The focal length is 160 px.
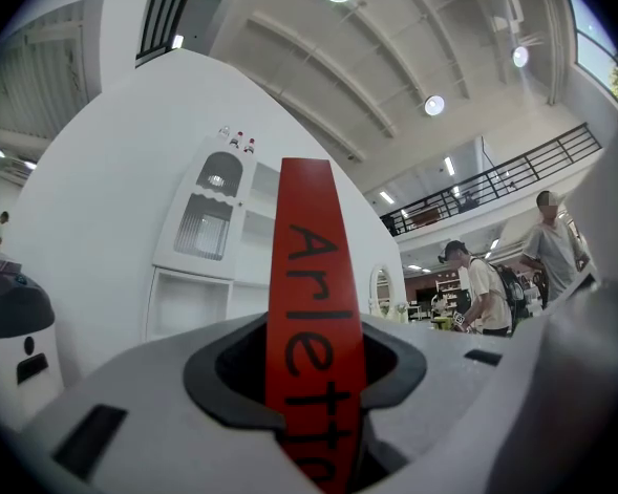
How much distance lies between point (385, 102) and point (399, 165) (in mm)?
2225

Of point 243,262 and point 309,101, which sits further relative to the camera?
point 309,101

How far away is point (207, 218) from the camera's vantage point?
54.1cm

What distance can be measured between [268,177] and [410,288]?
28.641 ft

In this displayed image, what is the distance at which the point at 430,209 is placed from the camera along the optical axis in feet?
13.37

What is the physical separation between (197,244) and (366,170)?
22.212ft

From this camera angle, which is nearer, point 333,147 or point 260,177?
point 260,177

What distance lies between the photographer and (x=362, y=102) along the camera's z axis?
3.73 m

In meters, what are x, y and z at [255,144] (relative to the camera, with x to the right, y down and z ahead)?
(-0.417, -0.801, 1.051)

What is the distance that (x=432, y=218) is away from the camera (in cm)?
403.0

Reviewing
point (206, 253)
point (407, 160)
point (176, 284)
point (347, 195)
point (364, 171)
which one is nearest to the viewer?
point (206, 253)

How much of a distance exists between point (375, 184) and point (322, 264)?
21.276ft

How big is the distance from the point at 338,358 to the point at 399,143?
7.05 m

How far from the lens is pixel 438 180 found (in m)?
4.88

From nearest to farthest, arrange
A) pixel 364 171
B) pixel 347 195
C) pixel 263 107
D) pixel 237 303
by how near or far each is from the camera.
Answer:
1. pixel 237 303
2. pixel 263 107
3. pixel 347 195
4. pixel 364 171

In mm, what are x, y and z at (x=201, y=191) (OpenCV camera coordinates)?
(-434, -222, 541)

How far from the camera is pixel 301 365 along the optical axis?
66mm

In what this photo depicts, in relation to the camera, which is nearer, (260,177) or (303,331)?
(303,331)

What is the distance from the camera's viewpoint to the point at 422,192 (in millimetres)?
5564

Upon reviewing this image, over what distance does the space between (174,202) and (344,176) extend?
1.95 meters

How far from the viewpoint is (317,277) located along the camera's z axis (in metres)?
0.09

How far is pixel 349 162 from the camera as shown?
5883mm

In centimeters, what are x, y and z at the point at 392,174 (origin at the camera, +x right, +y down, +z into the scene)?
(306.9, -259.5, 502.4)
